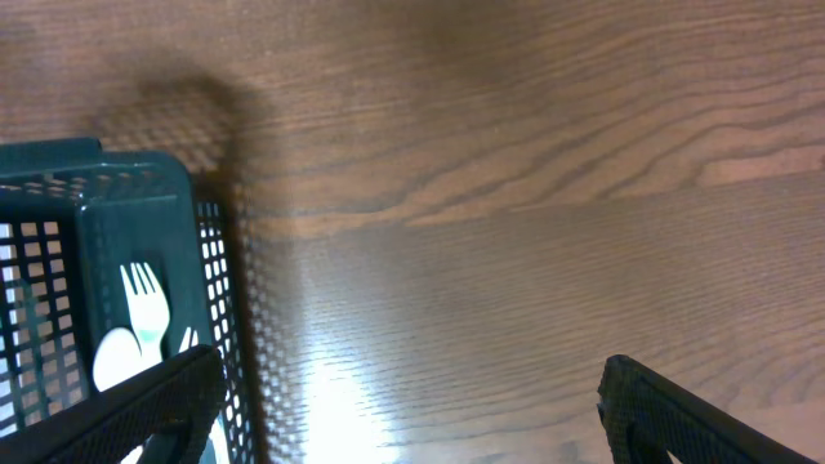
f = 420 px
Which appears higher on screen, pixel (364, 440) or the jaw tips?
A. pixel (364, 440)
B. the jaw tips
B
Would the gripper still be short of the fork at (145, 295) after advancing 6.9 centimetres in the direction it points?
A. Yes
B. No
A
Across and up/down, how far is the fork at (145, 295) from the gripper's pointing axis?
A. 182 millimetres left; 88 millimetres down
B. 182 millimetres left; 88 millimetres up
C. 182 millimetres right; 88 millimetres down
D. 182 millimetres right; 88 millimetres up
A
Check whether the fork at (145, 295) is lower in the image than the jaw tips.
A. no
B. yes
A
